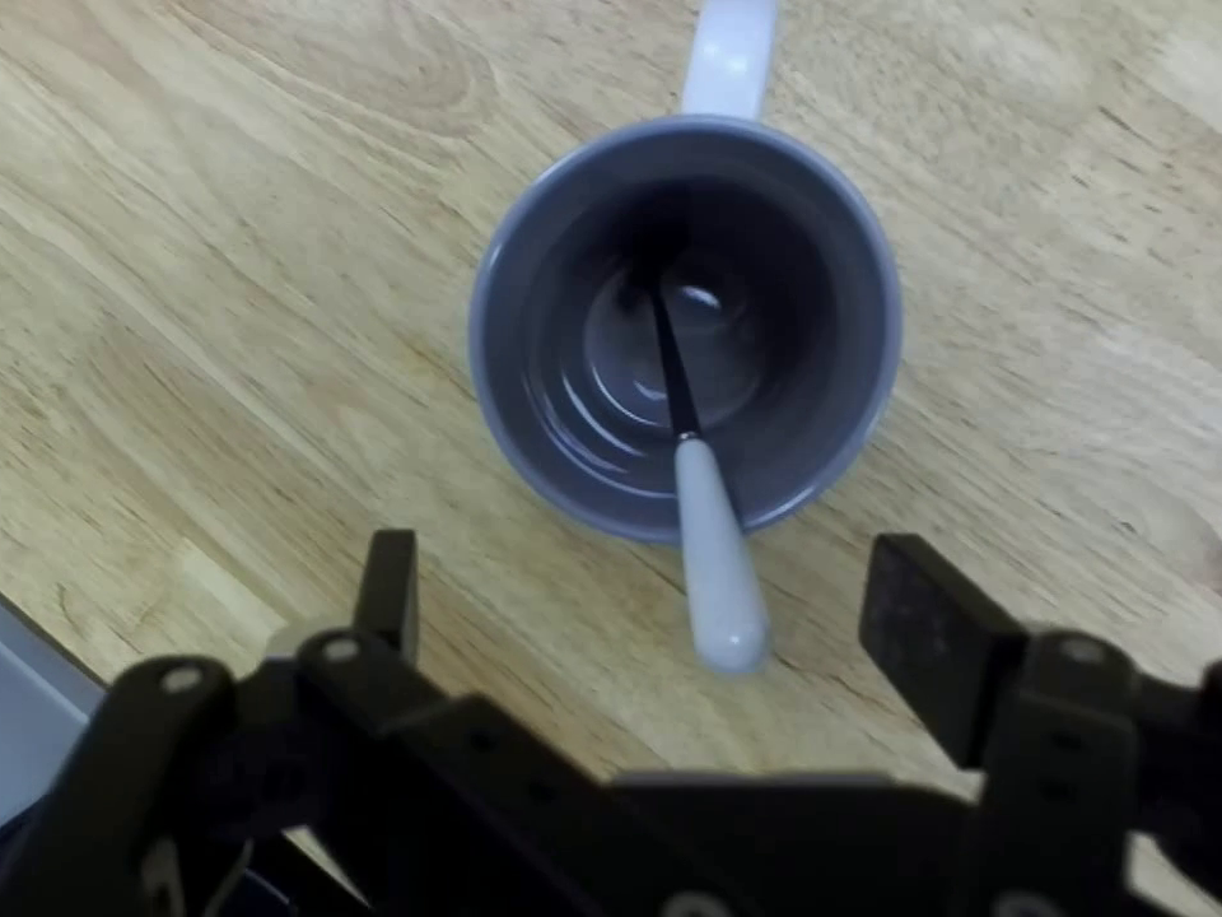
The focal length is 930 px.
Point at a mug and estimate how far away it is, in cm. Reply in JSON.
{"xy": [801, 420], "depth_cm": 20.9}
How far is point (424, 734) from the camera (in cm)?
9.4
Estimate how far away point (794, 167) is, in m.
0.179
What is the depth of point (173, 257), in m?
0.341
